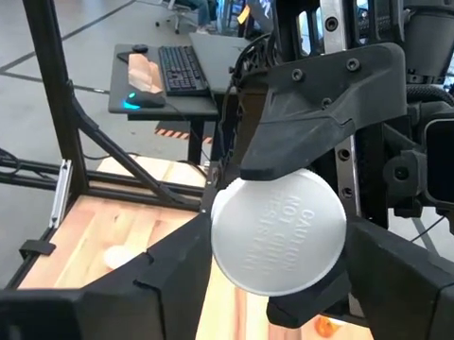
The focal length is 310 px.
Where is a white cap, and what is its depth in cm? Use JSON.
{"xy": [279, 216], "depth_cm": 9.8}
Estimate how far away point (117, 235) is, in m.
0.683
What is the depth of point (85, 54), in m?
3.040
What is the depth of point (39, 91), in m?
2.551
